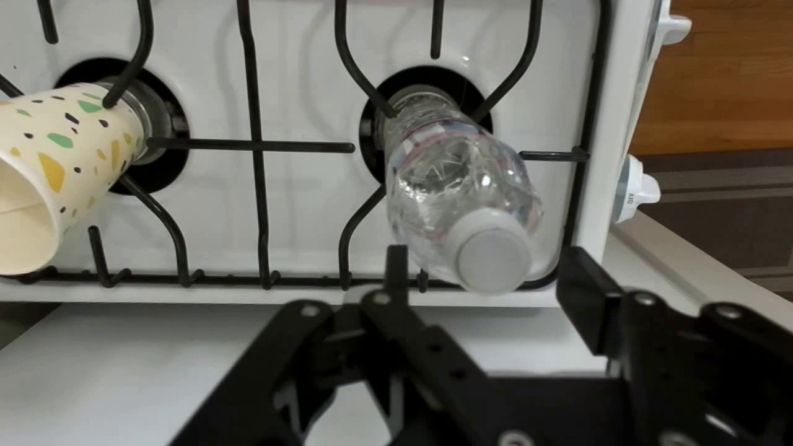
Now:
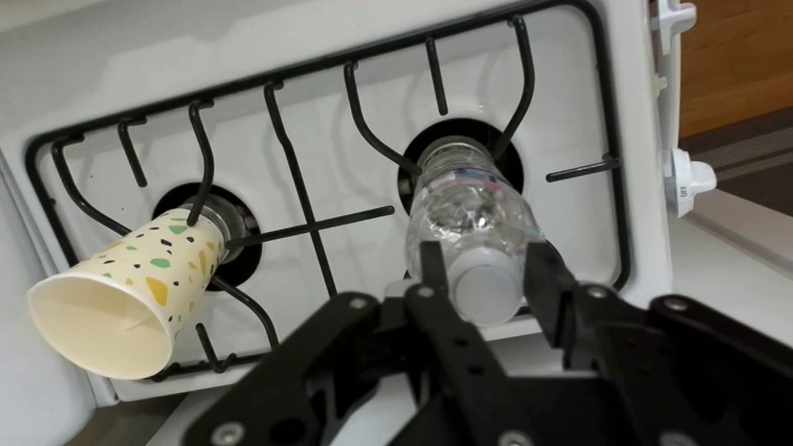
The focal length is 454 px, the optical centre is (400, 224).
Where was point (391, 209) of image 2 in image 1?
[351, 147]
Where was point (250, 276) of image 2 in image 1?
[167, 185]
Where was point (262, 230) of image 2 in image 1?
[193, 136]
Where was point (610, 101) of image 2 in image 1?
[596, 93]
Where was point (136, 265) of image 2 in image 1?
[28, 134]
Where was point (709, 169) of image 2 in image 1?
[655, 183]
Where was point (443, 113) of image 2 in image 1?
[434, 57]
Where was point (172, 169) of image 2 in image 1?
[93, 36]
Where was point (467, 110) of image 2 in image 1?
[451, 60]
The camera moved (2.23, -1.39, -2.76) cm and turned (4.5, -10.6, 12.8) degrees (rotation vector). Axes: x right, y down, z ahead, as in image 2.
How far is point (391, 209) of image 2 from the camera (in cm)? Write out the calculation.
Match in image 1: (351, 147)
Lens distortion: small
With the camera's turn undone = (351, 147) rotated by (-4.5, 10.6, -12.8) degrees = (423, 187)
Shift in x = 423 - 391 = 32 px
Pixels from centre = 423 - 400 = 23 px
Depth = (focal length * move right - pixels from centre * move ahead) / shift = (454 * 2.23 - 23 * (-2.76)) / 32 = (1012.42 - (-63.48)) / 32 = 1075.9 / 32 = 33.6 cm
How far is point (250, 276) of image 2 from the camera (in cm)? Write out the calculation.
Match in image 1: (167, 185)
Lens distortion: small
With the camera's turn undone = (167, 185) rotated by (-4.5, 10.6, -12.8) degrees = (266, 262)
Shift in x = 266 - 250 = 16 px
Pixels from centre = 266 - 400 = -134 px
Depth = (focal length * move right - pixels from centre * move ahead) / shift = (454 * 2.23 - (-134) * (-2.76)) / 16 = (1012.42 - 369.84) / 16 = 642.58 / 16 = 40.2 cm
